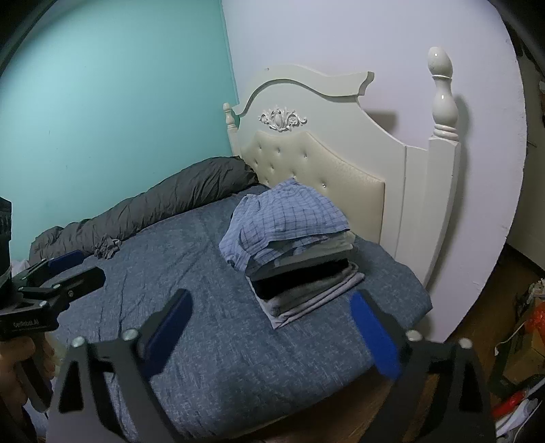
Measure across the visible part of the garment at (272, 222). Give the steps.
True span ~ 23.3 cm
Opposite edges: (219, 243), (331, 201)
Span in the image = sqrt((331 - 219)**2 + (243 - 201)**2) = 120 px
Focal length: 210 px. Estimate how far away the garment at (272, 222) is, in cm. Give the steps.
Depth = focal length * true span / span in the image = 210 * 23.3 / 120 = 40.8 cm
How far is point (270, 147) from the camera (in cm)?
92.1
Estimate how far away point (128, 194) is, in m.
1.232
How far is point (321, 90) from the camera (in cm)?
50.6
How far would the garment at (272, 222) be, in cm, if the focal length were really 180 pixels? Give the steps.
Depth = focal length * true span / span in the image = 180 * 23.3 / 120 = 35.0 cm
